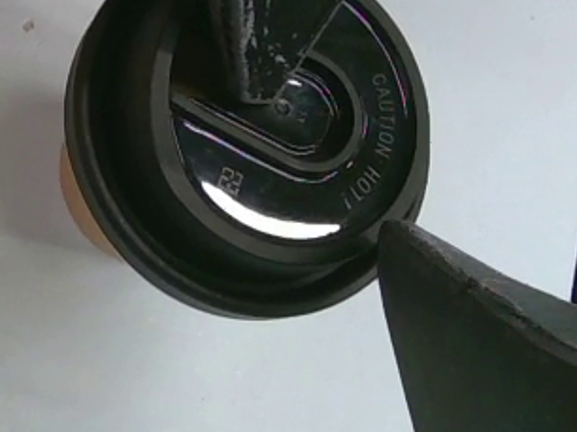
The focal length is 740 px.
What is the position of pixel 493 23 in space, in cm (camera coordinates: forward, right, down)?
(32.9, 8.7, -8.3)

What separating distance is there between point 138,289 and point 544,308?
0.546ft

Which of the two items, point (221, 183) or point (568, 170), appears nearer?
point (221, 183)

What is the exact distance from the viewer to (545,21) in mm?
343

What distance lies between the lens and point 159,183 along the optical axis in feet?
0.462

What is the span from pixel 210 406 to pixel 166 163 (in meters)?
0.139

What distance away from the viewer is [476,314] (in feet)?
0.358

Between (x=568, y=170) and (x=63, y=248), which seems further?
(x=568, y=170)

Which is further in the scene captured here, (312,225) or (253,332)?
(253,332)

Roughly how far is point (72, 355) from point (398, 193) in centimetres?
12.8

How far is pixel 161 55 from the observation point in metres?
0.140

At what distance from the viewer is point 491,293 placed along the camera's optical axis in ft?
0.359

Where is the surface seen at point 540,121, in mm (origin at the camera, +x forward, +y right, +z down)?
(334, 107, -41)

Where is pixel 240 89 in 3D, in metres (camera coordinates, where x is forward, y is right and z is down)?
(0.147, -0.010, -0.025)

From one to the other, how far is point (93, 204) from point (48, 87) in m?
0.113

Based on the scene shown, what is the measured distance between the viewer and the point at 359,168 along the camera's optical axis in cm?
16.2

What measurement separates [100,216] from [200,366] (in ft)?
0.402

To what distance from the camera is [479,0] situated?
12.87 inches

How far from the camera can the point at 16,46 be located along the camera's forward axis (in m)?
0.235

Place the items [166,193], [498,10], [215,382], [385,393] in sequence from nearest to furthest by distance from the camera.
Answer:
[166,193], [215,382], [385,393], [498,10]

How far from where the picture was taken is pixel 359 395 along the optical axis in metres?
0.282

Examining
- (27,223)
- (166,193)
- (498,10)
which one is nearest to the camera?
(166,193)

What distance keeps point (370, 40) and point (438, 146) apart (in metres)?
0.146
